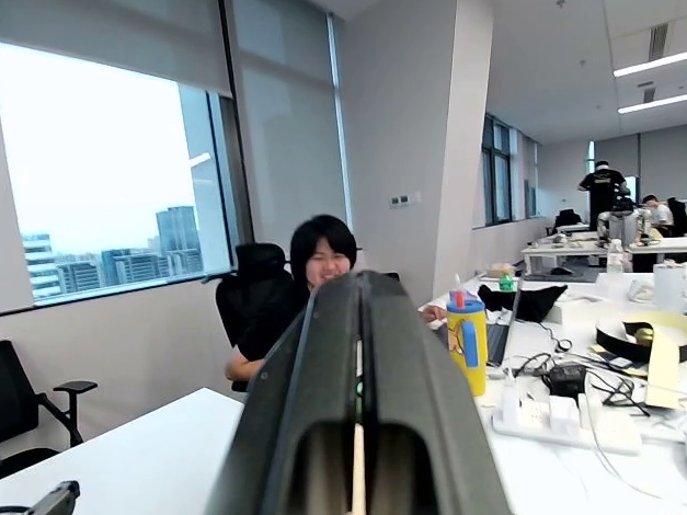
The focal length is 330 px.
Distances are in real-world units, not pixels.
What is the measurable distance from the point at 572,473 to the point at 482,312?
1.027 ft

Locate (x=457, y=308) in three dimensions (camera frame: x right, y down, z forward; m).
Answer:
(0.252, 0.113, 0.724)

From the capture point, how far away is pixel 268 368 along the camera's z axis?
2.53 inches

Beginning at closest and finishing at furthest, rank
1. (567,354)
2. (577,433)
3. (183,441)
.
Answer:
(577,433) → (183,441) → (567,354)

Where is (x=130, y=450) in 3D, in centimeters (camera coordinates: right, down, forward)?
(-42.4, 38.6, 65.6)

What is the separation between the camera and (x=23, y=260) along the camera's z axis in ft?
4.649

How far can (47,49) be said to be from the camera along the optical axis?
4.851 feet

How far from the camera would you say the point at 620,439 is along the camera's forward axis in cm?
50.9

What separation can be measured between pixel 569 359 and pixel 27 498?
116.9 centimetres

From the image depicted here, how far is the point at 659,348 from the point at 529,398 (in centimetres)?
35.0

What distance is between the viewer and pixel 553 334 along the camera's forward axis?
103.3 centimetres

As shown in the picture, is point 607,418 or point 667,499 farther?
point 607,418

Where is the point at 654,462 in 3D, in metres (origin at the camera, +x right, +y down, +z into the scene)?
(0.472, 0.312, 0.472)

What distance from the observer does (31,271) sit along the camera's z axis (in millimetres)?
1487

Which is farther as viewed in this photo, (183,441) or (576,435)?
(183,441)

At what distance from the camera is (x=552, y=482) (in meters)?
0.468

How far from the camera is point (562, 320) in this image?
3.640 ft

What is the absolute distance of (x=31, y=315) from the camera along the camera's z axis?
137.3 centimetres

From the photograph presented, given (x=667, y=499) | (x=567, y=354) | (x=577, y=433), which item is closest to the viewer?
(x=667, y=499)

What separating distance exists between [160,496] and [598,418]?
72.7cm

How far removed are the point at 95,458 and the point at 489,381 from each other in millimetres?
860

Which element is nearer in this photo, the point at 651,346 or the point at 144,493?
the point at 144,493

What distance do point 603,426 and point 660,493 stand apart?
122 mm
